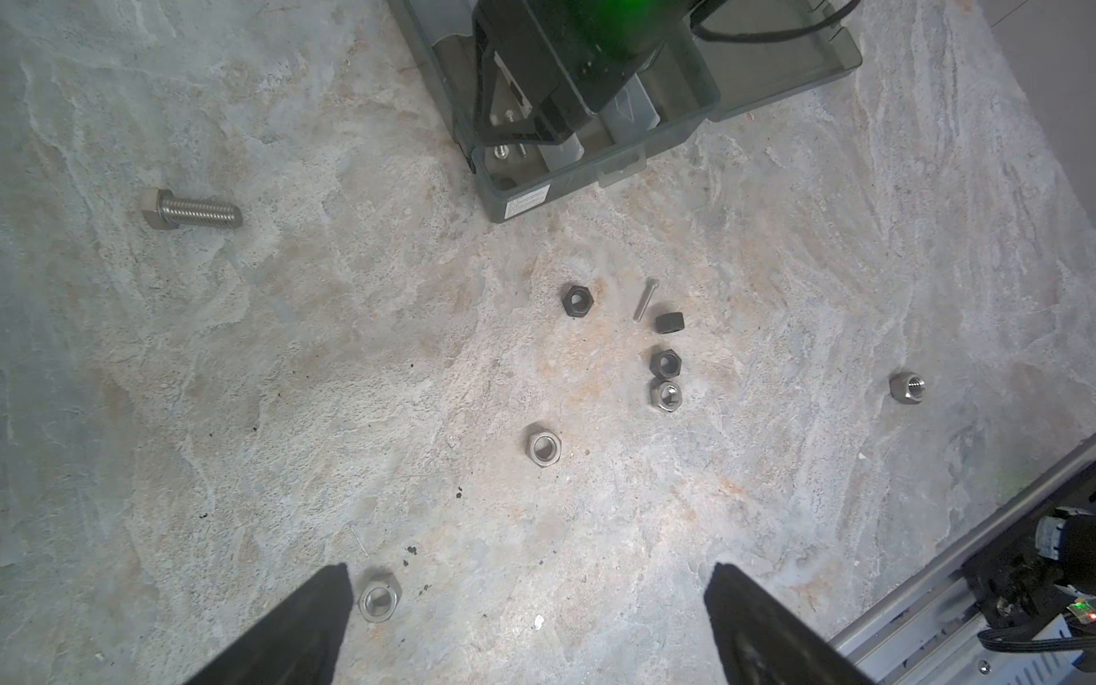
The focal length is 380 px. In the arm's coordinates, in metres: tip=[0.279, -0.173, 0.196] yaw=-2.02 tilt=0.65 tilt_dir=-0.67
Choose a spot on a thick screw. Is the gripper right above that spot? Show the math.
Thick screw: pixel (165, 210)
Where the gripper would land: (484, 484)
Error right in the image ≈ -0.205 m
Error up in the image ≈ 0.164 m
Image right, in the arm's axes = (cos(yaw), sin(yaw)) = (cos(-2.02), sin(-2.02)) = (-0.434, -0.901)
Image up, in the arm's axes = (-sin(yaw), cos(yaw)) = (0.901, -0.434)
Move = error right × image right + error up × image up = -0.205 × (-0.434, -0.901) + 0.164 × (0.901, -0.434) = (0.237, 0.114) m
New position = tip + move = (0.279, -0.173) + (0.237, 0.114) = (0.516, -0.059) m
Distance to move = √(0.237² + 0.114²) = 0.263 m
Lined up (within 0.02 m)? 0.263 ≥ 0.02, so no
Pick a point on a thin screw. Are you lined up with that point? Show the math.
Thin screw: pixel (652, 283)
Where the gripper would land: (484, 484)
Error right in the image ≈ 0.133 m
Error up in the image ≈ 0.145 m
Image right, in the arm's axes = (cos(yaw), sin(yaw)) = (cos(-2.02), sin(-2.02)) = (-0.434, -0.901)
Image up, in the arm's axes = (-sin(yaw), cos(yaw)) = (0.901, -0.434)
Move = error right × image right + error up × image up = 0.133 × (-0.434, -0.901) + 0.145 × (0.901, -0.434) = (0.073, -0.183) m
New position = tip + move = (0.279, -0.173) + (0.073, -0.183) = (0.352, -0.356) m
Distance to move = √(0.073² + (-0.183)²) = 0.197 m
Lined up (within 0.02 m)? 0.197 ≥ 0.02, so no
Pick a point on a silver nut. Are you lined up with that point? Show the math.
Silver nut: pixel (907, 383)
Where the gripper would land: (484, 484)
Error right in the image ≈ 0.375 m
Error up in the image ≈ 0.074 m
Image right, in the arm's axes = (cos(yaw), sin(yaw)) = (cos(-2.02), sin(-2.02)) = (-0.434, -0.901)
Image up, in the arm's axes = (-sin(yaw), cos(yaw)) = (0.901, -0.434)
Move = error right × image right + error up × image up = 0.375 × (-0.434, -0.901) + 0.074 × (0.901, -0.434) = (-0.096, -0.370) m
New position = tip + move = (0.279, -0.173) + (-0.096, -0.370) = (0.183, -0.543) m
Distance to move = √((-0.096)² + (-0.370)²) = 0.382 m
Lined up (within 0.02 m)? 0.382 ≥ 0.02, so no
